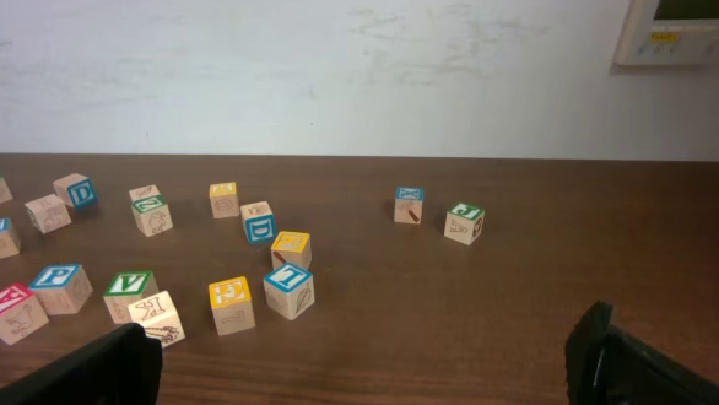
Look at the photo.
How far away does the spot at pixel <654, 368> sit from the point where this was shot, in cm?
7.1 centimetres
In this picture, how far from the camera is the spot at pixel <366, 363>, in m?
0.295 metres
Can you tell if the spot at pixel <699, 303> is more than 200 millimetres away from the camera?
Yes
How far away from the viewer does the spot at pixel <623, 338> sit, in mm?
80 millimetres
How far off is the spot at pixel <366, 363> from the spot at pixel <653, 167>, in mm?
562 millimetres
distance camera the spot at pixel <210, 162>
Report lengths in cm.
61.8 centimetres
